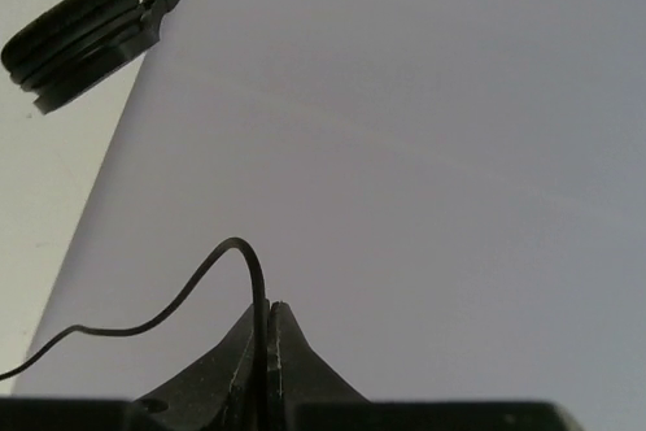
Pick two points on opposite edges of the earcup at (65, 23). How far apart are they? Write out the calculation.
Actual span ≈ 1.7 cm
Opposite edges: (57, 7), (77, 43)
Apparent span = √((77 - 57)² + (43 - 7)²) = 41 px
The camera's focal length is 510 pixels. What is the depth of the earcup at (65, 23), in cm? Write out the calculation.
Depth = focal length · actual span / apparent span = 510 · 1.7 / 41 = 21.1 cm
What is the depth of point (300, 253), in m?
0.692
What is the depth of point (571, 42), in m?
0.663
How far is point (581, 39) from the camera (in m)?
0.662
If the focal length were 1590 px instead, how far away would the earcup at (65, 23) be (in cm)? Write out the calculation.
Depth = focal length · actual span / apparent span = 1590 · 1.7 / 41 = 65.9 cm
